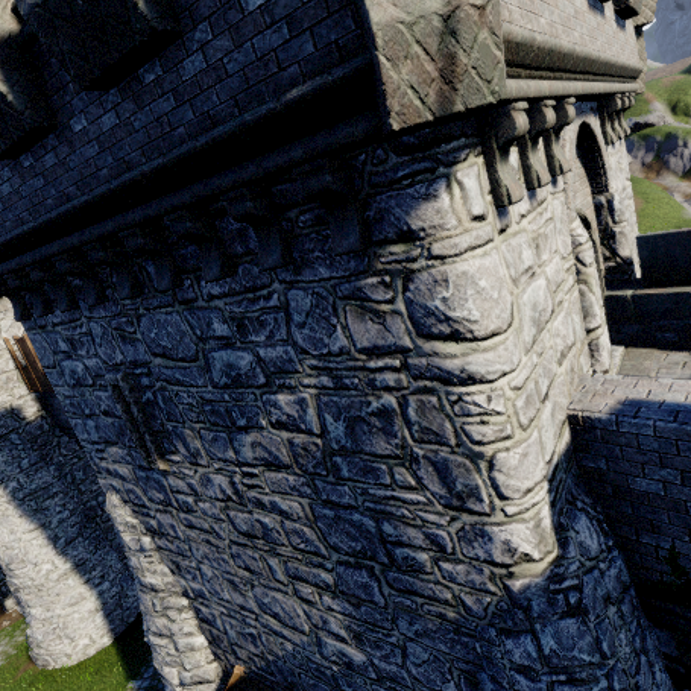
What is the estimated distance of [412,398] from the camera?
488 cm

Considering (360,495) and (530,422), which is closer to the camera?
(530,422)

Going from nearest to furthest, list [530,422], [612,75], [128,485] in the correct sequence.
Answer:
[530,422] → [612,75] → [128,485]

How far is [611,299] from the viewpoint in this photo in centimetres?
861

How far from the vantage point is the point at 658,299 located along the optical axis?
8.03 m

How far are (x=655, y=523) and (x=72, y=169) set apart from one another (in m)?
7.90

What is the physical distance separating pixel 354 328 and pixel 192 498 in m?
5.45

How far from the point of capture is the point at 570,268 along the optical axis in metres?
6.24

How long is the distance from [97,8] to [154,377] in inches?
202

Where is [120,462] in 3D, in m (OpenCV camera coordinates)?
(-4.33, 2.23, 9.96)

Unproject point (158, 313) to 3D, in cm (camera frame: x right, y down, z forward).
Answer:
(-259, -47, 697)

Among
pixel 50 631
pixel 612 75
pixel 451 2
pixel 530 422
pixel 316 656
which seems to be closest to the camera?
pixel 451 2

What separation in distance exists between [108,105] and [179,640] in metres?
10.8

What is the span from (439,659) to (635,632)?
240 centimetres

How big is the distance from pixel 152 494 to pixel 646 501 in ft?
27.2

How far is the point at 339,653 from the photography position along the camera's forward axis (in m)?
7.96

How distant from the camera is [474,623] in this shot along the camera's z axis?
5751mm

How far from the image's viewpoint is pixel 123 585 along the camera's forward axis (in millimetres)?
21276

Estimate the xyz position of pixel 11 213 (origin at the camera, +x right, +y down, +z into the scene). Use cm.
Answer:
(-478, -193, 722)

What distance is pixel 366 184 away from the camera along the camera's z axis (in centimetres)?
415

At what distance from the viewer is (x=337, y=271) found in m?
4.75

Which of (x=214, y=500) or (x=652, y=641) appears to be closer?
(x=652, y=641)

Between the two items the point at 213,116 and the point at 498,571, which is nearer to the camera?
the point at 213,116
